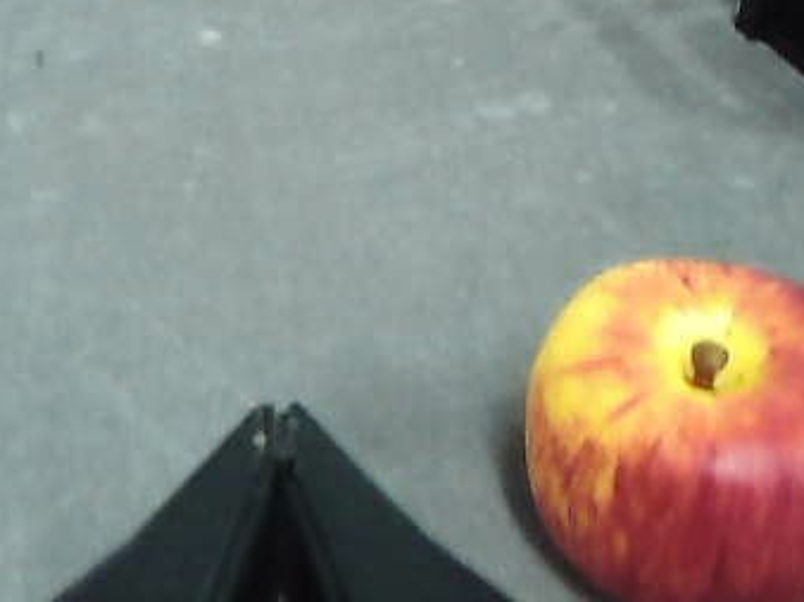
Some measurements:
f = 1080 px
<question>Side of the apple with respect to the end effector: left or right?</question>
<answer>Right.</answer>
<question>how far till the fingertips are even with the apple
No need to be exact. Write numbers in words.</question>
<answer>Eight centimetres.</answer>
